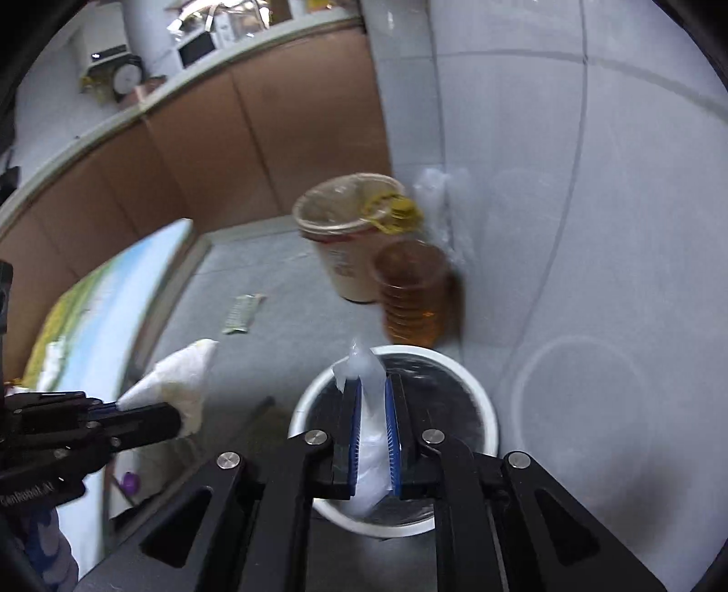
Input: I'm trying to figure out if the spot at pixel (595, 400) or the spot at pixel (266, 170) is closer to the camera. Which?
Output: spot at pixel (595, 400)
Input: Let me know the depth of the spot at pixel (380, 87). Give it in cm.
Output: 52.5
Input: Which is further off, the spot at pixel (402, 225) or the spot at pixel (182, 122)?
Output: spot at pixel (182, 122)
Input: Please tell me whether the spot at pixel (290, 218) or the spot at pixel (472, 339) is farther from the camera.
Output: spot at pixel (290, 218)
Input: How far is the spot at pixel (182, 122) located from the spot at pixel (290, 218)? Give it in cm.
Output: 62.1
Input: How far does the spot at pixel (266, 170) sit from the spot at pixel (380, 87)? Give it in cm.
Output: 54.4
